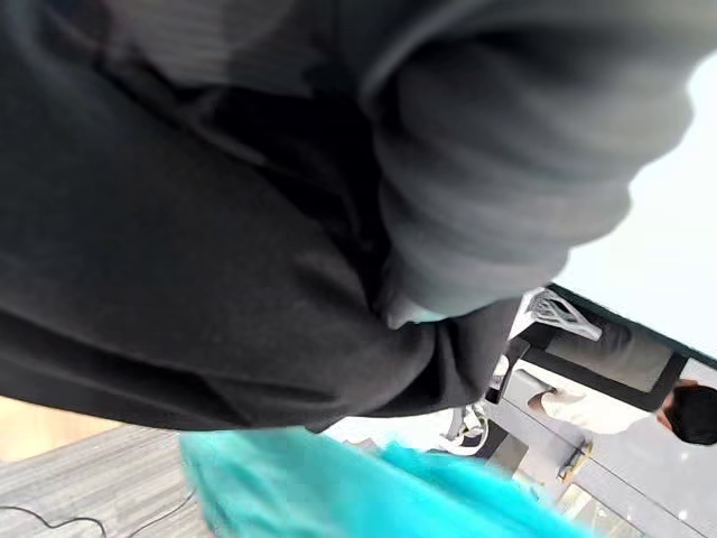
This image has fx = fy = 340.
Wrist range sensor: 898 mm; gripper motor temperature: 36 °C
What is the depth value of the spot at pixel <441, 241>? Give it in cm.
The camera is 7.0 cm from the spot at pixel <441, 241>.
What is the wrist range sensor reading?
898 mm
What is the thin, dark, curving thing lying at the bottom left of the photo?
It looks like a cable.
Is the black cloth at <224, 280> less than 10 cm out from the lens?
Yes
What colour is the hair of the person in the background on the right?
Black
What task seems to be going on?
Some pieces of fabric or clothing seem to be being handled, perhaps to fold or sort them.
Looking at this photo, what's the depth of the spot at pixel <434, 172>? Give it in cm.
It's 6.2 cm away.
